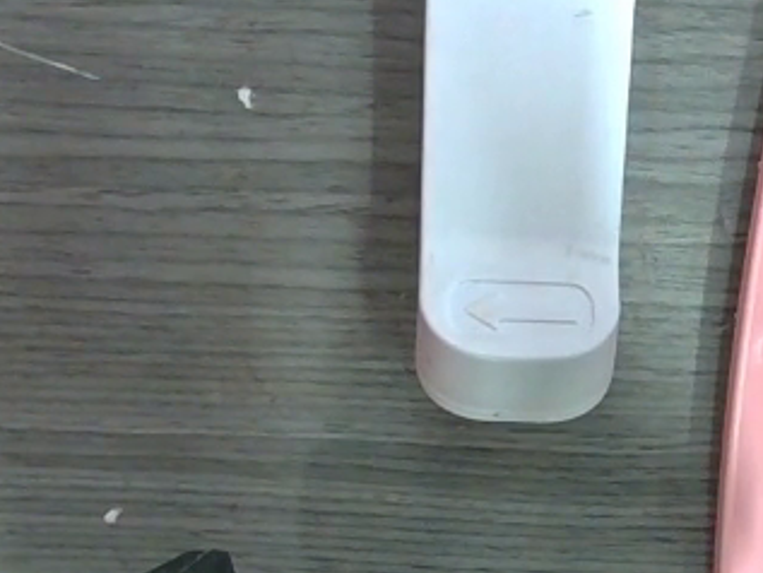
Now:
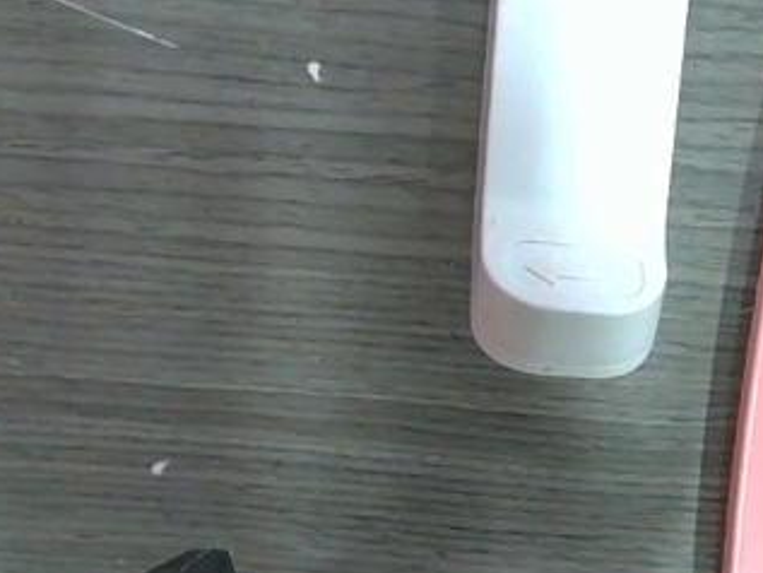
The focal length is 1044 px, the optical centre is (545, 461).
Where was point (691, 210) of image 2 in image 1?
[654, 227]
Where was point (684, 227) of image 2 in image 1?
[647, 245]
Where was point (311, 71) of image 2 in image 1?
[242, 97]
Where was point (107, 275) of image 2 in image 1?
[44, 321]
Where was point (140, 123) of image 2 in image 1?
[67, 162]
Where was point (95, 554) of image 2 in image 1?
out of view
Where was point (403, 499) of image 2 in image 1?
[364, 539]
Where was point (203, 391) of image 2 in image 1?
[151, 436]
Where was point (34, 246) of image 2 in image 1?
out of view
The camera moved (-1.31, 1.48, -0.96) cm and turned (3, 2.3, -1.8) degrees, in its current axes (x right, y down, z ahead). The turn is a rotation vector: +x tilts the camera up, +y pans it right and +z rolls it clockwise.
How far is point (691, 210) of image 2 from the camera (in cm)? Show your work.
In image 1: (654, 227)
Lens distortion: small
Without the rotation = (654, 227) rotated by (-3, -2.3, 1.8) degrees = (617, 287)
Disparity in y = 287 − 210 = 77 px
Pixels from centre = 287 − 461 = -174 px
Depth = (focal length × move down − pixels from centre × move ahead) ÷ disparity = (1044 × 1.48 − (-174) × (-0.96)) ÷ 77 = (1545.12 − 167.04) ÷ 77 = 1378.08 ÷ 77 = 17.9 cm
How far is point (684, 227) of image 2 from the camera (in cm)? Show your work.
In image 1: (647, 245)
Lens distortion: small
Without the rotation = (647, 245) rotated by (-3, -2.3, 1.8) degrees = (610, 305)
Disparity in y = 305 − 227 = 78 px
Pixels from centre = 305 − 461 = -156 px
Depth = (focal length × move down − pixels from centre × move ahead) ÷ disparity = (1044 × 1.48 − (-156) × (-0.96)) ÷ 78 = (1545.12 − 149.76) ÷ 78 = 1395.36 ÷ 78 = 17.9 cm
